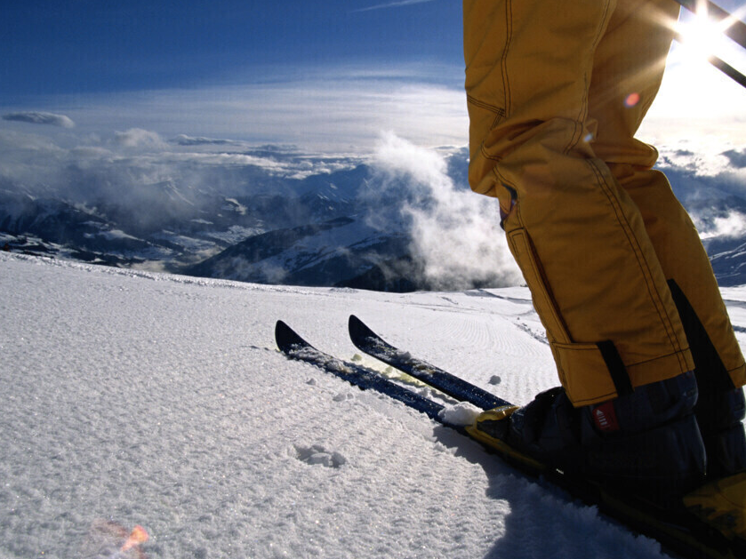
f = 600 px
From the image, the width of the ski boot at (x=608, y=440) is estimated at 100 millimeters.
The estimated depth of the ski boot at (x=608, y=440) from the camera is 666 millimeters.
